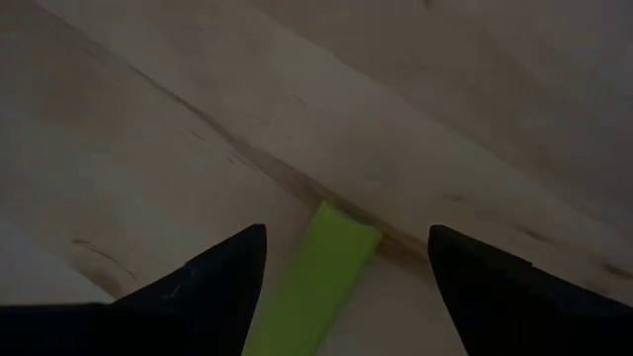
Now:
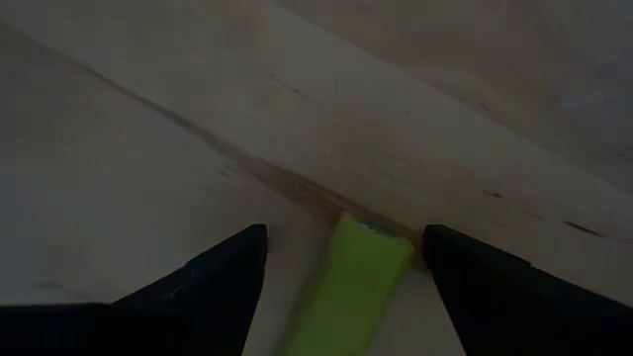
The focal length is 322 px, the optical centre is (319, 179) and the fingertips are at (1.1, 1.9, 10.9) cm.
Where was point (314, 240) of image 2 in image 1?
[300, 222]
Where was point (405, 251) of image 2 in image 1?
[373, 238]
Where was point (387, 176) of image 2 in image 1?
[367, 177]
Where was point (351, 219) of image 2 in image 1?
[330, 206]
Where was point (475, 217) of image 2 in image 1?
[439, 216]
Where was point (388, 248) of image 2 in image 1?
[360, 233]
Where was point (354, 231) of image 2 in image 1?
[329, 216]
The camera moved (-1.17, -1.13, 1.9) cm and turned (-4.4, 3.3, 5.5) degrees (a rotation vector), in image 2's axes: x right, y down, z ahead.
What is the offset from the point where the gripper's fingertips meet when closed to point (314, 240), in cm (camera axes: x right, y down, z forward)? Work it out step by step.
In image 1: (300, 222)
Lens distortion: small
Corrected for the turn = (300, 222) rotated by (4.4, -3.3, -5.5) degrees = (285, 200)
Disparity in y = 200 − 240 = -40 px
Pixels from centre = 200 − 179 = 21 px
Depth = (focal length × move down − pixels from centre × move ahead) / disparity = (322 × (-1.13) − 21 × 1.9) / (-40) = (-363.86 − 39.9) / (-40) = -403.76 / (-40) = 10.1 cm
Right of the camera = (x − centre x) × depth / focal length = (314 − 319) × 10.1 / 322 = -0.2 cm
Down from the camera = (y − centre y) × depth / focal length = (240 − 179) × 10.1 / 322 = 1.9 cm
Offset = (right, down, depth) − fingertips = (-0.2, 1.9, 10.1) − (1.1, 1.9, 10.9) = (-1.3, 0.0, -0.8) cm
Between the fingers? yes
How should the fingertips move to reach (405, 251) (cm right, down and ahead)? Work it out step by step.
In image 1: (373, 238)
Lens distortion: small
Corrected for the turn = (373, 238) rotated by (4.4, -3.3, -5.5) degrees = (358, 208)
Disparity in x = 358 − 405 = -47 px
Pixels from centre = 358 − 319 = 39 px
Depth = (focal length × move right − pixels from centre × move ahead) / disparity = (322 × (-1.17) − 39 × 1.9) / (-47) = (-376.74 − 74.1) / (-47) = -450.84 / (-47) = 9.6 cm
Right of the camera = (x − centre x) × depth / focal length = (405 − 319) × 9.6 / 322 = 2.6 cm
Down from the camera = (y − centre y) × depth / focal length = (251 − 179) × 9.6 / 322 = 2.1 cm
Offset = (right, down, depth) − fingertips = (2.6, 2.1, 9.6) − (1.1, 1.9, 10.9) = (1.5, 0.2, -1.3) cm
Between the fingers? yes
